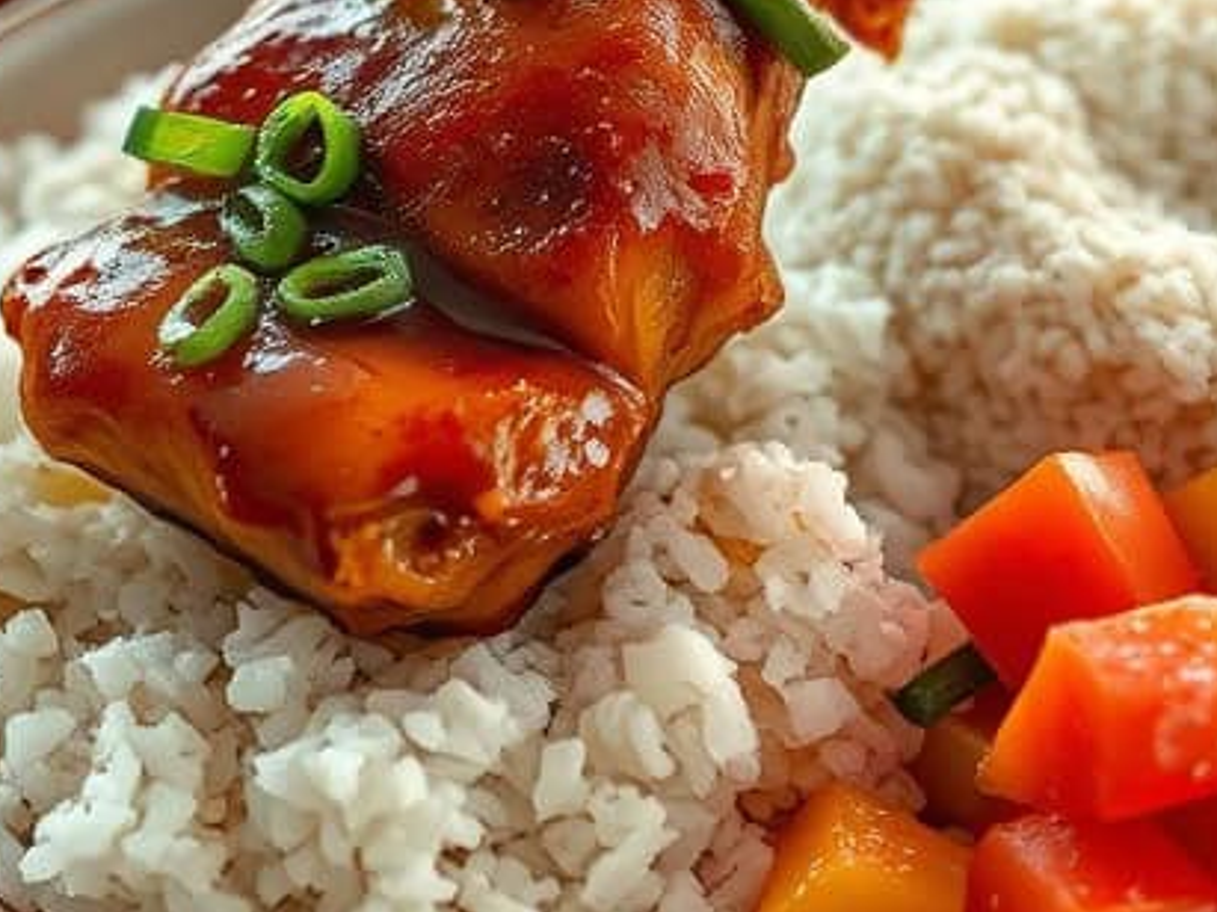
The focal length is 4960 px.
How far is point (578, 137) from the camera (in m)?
0.57
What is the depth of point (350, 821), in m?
0.55
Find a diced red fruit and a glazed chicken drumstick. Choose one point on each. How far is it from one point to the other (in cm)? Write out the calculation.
Diced red fruit: at (1058, 552), depth ≈ 57.7 cm
Glazed chicken drumstick: at (516, 190), depth ≈ 57.1 cm
Difference in the image plane ≈ 7.6 cm
Depth difference = 57.7 - 57.1 = 0.6 cm
Straight-line distance = √(difference in the image plane² + depth difference²) = √(7.6² + 0.6²) = 7.6 cm
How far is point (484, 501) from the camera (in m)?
0.55
